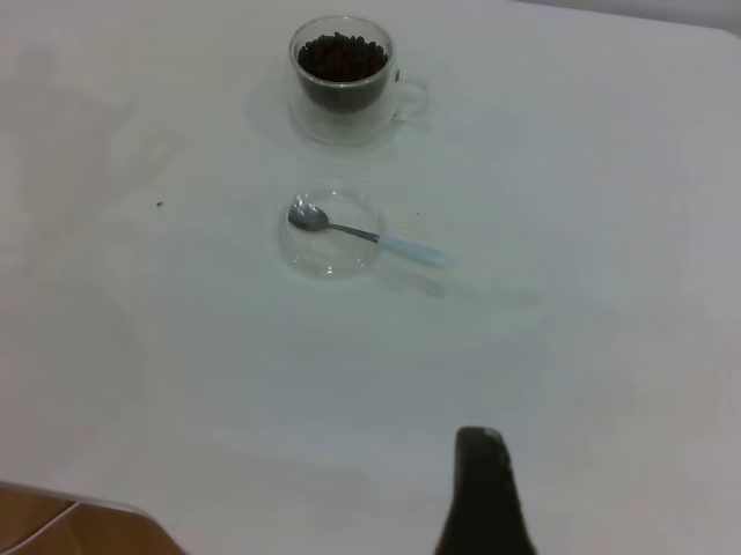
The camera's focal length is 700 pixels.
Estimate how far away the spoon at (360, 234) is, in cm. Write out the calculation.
True size ≈ 13.9 cm
Endpoints: (288, 211), (450, 264)
Apparent size = sqrt((450 - 288)^2 + (264 - 211)^2) = 170 px
Distance = focal length * true size / apparent size = 700 * 13.9 / 170 = 57.2 cm
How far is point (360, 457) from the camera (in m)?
0.475
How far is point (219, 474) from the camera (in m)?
0.467
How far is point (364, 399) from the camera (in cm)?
49.6
